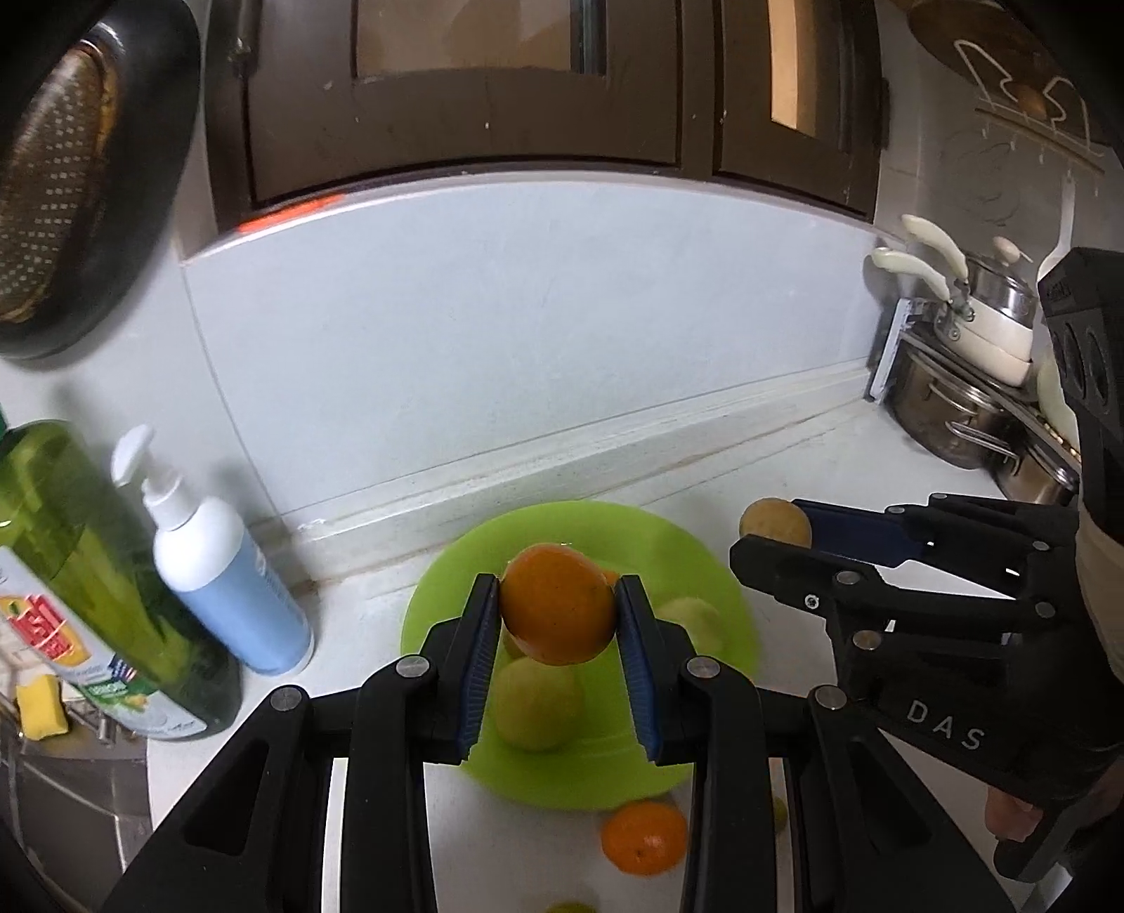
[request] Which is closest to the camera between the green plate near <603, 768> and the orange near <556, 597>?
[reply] Looks like the orange.
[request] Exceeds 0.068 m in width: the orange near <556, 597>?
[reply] Nope.
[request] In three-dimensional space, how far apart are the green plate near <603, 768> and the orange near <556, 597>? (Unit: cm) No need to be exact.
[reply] Looks like 15 cm.
